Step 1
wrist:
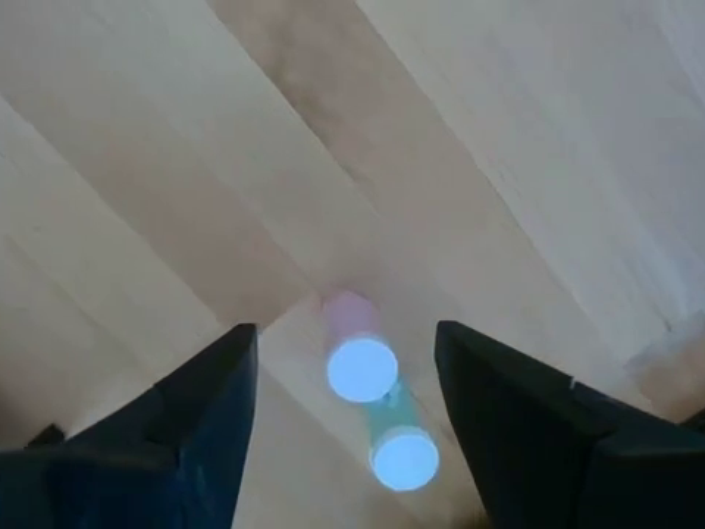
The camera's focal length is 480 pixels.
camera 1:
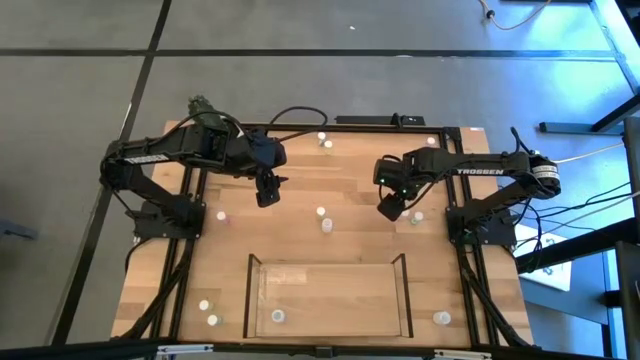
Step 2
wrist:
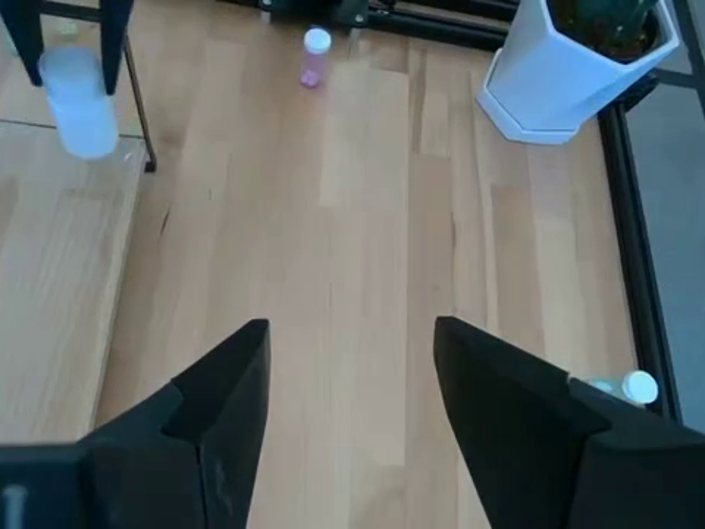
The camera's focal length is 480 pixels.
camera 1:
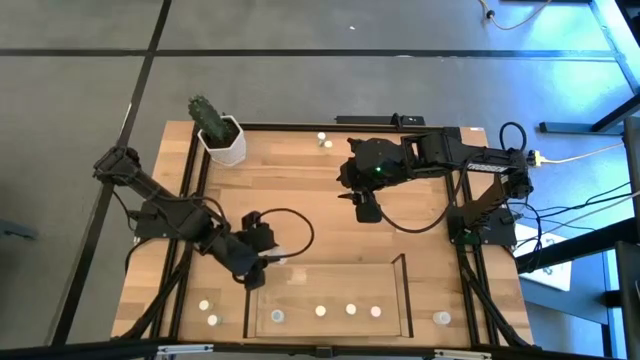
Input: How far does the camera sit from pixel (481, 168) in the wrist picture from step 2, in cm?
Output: From the lens, pixel (481, 168) in the wrist picture from step 2 is about 54.4cm away.
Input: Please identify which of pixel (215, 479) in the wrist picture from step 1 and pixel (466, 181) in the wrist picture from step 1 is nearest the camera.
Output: Between pixel (215, 479) in the wrist picture from step 1 and pixel (466, 181) in the wrist picture from step 1, the one more in the foreground is pixel (215, 479) in the wrist picture from step 1.
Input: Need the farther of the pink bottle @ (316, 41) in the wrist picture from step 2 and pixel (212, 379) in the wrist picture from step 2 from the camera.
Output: Comparing pixel (212, 379) in the wrist picture from step 2 and the pink bottle @ (316, 41) in the wrist picture from step 2, the more distant object is the pink bottle @ (316, 41) in the wrist picture from step 2.
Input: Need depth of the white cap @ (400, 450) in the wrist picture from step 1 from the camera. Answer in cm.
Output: The z-distance from the camera to the white cap @ (400, 450) in the wrist picture from step 1 is 18.9cm.
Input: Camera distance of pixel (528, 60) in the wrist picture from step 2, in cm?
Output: In camera coordinates, pixel (528, 60) in the wrist picture from step 2 has a depth of 48.3cm.
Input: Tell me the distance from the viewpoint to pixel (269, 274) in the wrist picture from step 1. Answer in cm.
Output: The camera is separated from pixel (269, 274) in the wrist picture from step 1 by 22.7cm.
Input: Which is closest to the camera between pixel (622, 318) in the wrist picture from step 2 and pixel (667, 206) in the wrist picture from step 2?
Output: Comparing pixel (622, 318) in the wrist picture from step 2 with pixel (667, 206) in the wrist picture from step 2, the nearer to the camera is pixel (622, 318) in the wrist picture from step 2.
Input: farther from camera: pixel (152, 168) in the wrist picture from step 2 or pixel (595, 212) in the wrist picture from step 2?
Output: Out of pixel (152, 168) in the wrist picture from step 2 and pixel (595, 212) in the wrist picture from step 2, the one further from the camera is pixel (595, 212) in the wrist picture from step 2.
